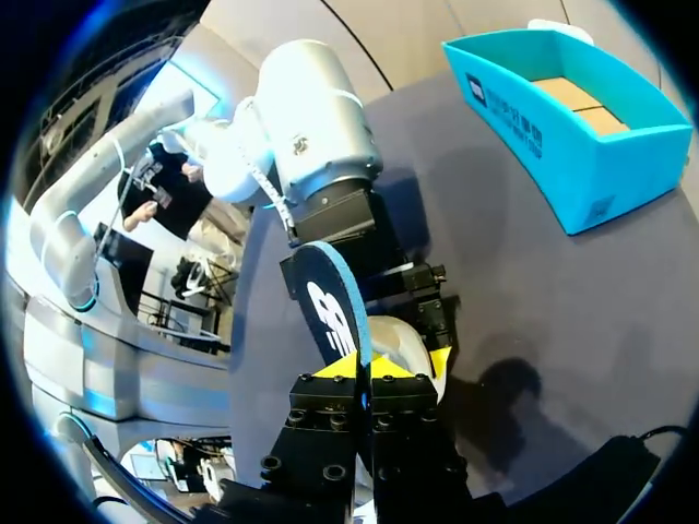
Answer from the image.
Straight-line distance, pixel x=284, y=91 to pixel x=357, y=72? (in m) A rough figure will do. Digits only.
1.27
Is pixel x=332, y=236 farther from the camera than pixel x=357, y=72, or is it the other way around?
pixel x=357, y=72
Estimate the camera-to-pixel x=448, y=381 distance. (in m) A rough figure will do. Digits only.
0.21
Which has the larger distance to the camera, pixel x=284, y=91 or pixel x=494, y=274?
pixel x=494, y=274
